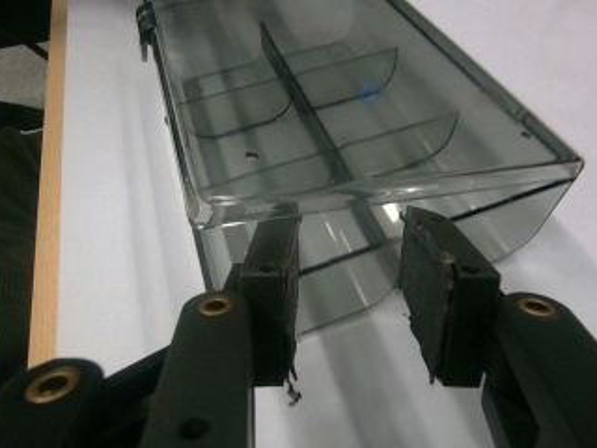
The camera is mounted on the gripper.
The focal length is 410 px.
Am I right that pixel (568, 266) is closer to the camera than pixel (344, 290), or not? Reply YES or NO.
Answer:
NO.
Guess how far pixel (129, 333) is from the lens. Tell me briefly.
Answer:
About 15.9 centimeters.
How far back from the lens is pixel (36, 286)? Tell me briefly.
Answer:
Around 17.6 centimeters.
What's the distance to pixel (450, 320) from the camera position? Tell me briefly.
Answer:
Depth: 7.5 centimeters.
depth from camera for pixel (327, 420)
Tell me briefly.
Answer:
13.3 centimeters or so.
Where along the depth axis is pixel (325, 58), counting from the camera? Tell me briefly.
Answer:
Around 25.7 centimeters.
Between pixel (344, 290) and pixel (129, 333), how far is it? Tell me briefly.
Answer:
Roughly 8.7 centimeters.
